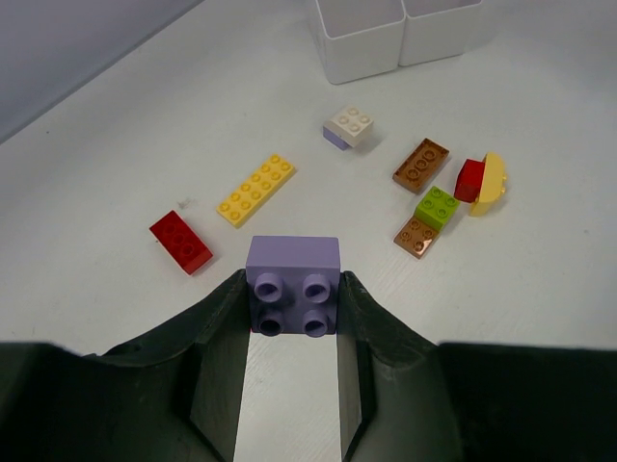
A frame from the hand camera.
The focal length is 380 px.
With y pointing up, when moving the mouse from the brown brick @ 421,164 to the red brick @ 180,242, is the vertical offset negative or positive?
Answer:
Negative.
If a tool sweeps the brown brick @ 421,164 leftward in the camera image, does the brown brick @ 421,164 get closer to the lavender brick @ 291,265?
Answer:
Yes.
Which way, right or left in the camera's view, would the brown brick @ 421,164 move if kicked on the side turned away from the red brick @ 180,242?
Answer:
Left.
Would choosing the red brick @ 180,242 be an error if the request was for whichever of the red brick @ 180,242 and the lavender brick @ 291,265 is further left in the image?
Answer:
No.
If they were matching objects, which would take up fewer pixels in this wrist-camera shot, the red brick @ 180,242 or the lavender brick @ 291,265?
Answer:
The red brick.
